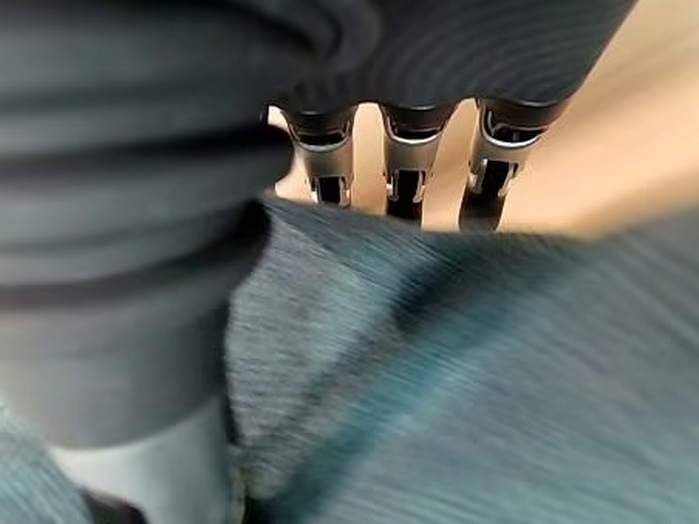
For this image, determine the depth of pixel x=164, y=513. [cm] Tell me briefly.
6.7 centimeters from the camera.

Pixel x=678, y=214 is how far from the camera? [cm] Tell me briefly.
About 8.4 centimeters.

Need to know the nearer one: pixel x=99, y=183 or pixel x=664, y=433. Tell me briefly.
pixel x=99, y=183

